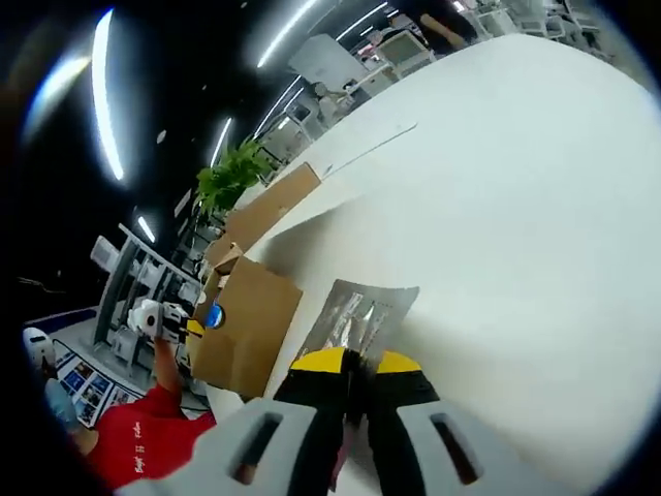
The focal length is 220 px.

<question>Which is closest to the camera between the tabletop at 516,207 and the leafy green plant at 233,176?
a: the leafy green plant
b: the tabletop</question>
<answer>b</answer>
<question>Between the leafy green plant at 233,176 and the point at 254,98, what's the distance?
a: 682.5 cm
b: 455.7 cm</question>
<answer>b</answer>
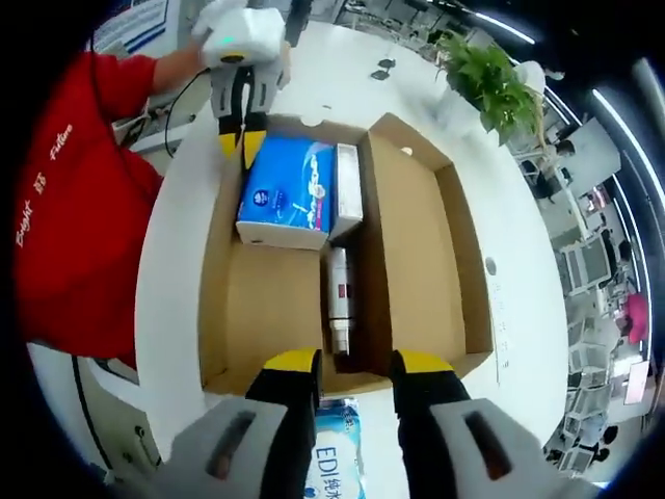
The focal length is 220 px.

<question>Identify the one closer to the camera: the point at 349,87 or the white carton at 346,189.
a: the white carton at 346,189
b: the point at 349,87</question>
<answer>a</answer>
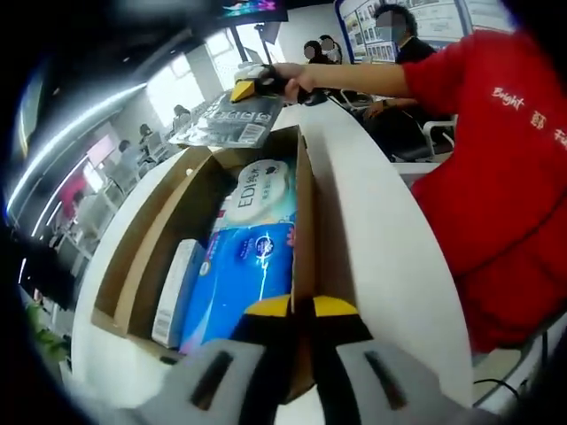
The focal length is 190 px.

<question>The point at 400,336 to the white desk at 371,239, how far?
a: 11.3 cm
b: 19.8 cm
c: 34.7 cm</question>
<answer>a</answer>
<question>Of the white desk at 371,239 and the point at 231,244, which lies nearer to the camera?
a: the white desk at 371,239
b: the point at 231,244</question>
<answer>b</answer>
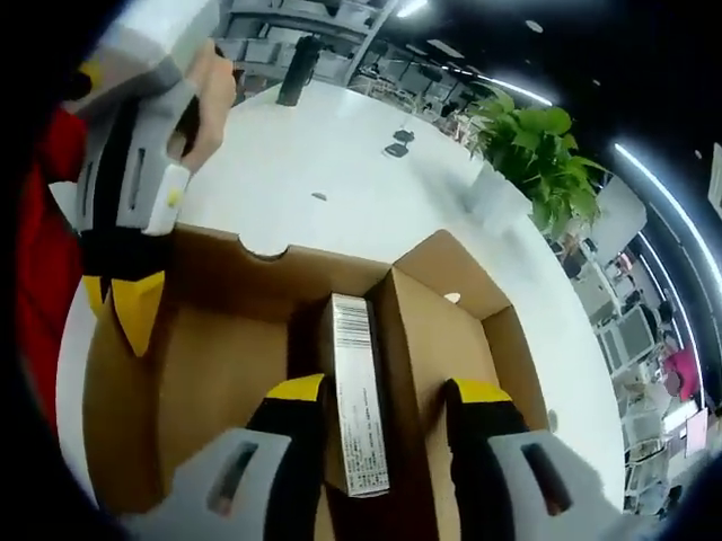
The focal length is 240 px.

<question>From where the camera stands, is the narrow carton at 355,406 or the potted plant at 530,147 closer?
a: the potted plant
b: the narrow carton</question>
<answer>b</answer>
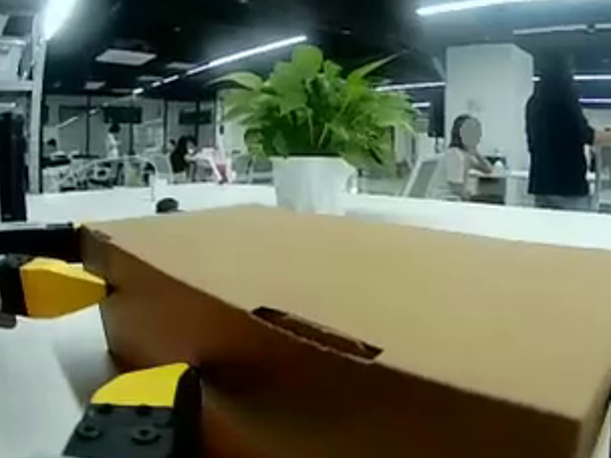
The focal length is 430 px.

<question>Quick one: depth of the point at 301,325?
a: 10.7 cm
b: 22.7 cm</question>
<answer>a</answer>
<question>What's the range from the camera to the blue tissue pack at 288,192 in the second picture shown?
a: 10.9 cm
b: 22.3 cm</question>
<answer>b</answer>
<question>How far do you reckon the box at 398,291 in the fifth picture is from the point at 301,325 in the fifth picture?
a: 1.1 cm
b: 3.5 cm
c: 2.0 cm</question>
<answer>b</answer>
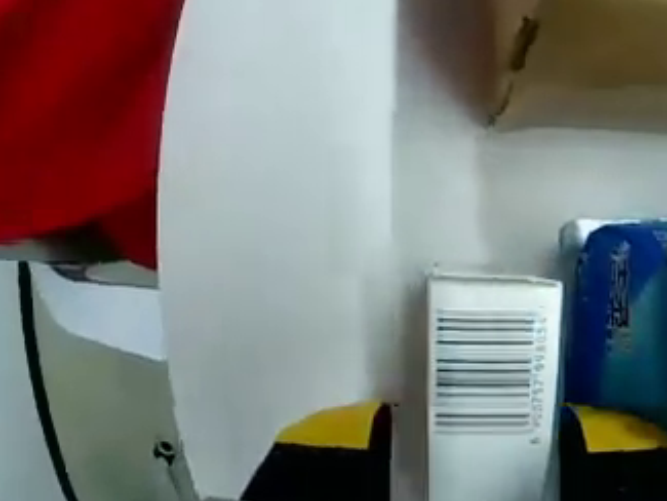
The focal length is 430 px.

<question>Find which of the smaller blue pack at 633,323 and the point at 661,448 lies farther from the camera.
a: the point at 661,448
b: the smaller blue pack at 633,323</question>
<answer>b</answer>
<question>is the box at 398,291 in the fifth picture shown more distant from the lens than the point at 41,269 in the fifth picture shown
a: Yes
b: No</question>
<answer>b</answer>
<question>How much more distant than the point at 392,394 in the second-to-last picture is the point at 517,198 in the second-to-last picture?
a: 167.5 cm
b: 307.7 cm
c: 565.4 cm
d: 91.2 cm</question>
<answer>b</answer>
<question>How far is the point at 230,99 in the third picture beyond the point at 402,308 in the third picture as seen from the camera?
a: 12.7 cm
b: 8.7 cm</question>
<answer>b</answer>
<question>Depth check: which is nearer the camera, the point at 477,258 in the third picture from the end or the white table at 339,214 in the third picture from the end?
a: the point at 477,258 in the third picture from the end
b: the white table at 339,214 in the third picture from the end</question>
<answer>b</answer>
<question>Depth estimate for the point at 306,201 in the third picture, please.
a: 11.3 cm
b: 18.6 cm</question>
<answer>b</answer>
